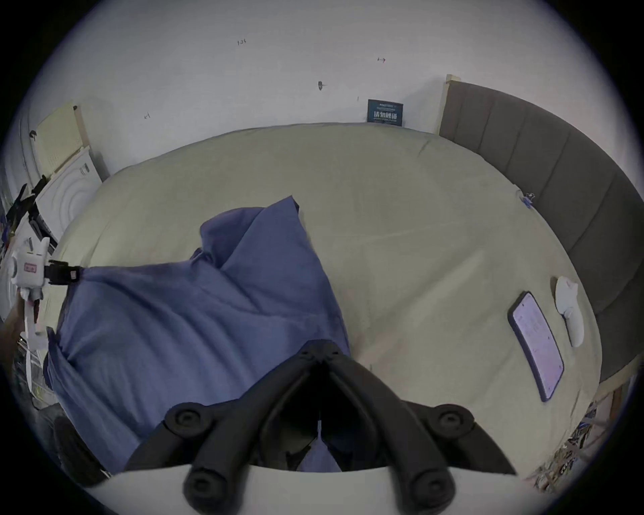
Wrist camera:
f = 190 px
camera to pixel (x=168, y=272) distance pls
Give it in millimeters. Answer in JSON.
Answer:
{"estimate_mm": 201}
Which one is closer up, pixel (x=443, y=255) or pixel (x=420, y=204)? Answer in JSON.
Answer:
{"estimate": "pixel (x=443, y=255)"}
Tell which is farther away: pixel (x=485, y=263) or pixel (x=446, y=332). Answer in JSON.
Answer:
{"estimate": "pixel (x=485, y=263)"}
Give the depth of pixel (x=291, y=296) relative to the camera. Give it in millimeters. Answer in JSON.
Answer:
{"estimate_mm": 183}
How far back from the lens is pixel (x=294, y=228)? Give it in millimeters. Answer in JSON.
Answer:
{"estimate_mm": 234}
